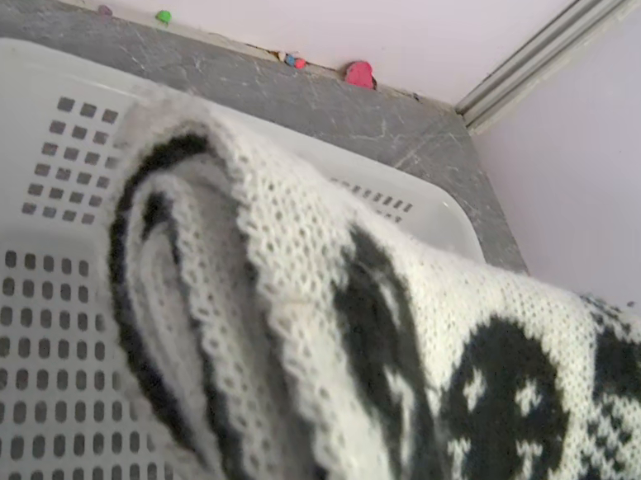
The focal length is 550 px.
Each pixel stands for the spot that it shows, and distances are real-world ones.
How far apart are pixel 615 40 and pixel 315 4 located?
1.207 ft

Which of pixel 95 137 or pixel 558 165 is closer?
pixel 95 137

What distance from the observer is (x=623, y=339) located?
197 millimetres

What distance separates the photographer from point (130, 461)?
0.301m

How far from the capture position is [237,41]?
0.549 m

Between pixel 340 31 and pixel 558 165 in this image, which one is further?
pixel 558 165

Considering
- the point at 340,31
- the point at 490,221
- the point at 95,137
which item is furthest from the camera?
the point at 490,221

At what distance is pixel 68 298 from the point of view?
0.318 m

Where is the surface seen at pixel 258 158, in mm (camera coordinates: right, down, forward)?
(-10, -12, 88)

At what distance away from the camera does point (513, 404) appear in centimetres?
16.7

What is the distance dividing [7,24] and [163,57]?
4.47 inches

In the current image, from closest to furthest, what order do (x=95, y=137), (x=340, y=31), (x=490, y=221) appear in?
(x=95, y=137)
(x=340, y=31)
(x=490, y=221)

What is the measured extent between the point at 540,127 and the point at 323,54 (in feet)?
0.997

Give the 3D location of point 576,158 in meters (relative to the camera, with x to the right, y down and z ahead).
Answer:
(0.315, -0.093, 0.679)

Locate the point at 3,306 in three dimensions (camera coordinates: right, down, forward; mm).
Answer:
(-167, 33, 293)

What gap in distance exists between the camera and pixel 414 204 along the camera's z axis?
1.250 ft

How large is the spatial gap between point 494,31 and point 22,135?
56.0 cm

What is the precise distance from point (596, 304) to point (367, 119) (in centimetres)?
43.3

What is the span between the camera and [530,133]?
28.39 inches

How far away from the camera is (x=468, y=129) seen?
2.545 feet

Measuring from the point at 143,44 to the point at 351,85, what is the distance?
24.5 centimetres

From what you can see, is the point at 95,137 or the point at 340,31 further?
the point at 340,31

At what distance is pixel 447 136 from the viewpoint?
0.707m
